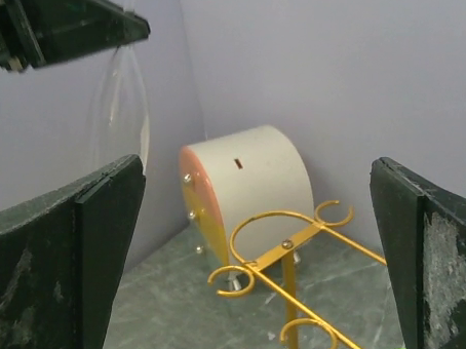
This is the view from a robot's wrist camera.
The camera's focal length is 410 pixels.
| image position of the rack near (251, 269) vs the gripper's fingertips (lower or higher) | lower |
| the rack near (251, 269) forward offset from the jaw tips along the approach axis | 2 centimeters |
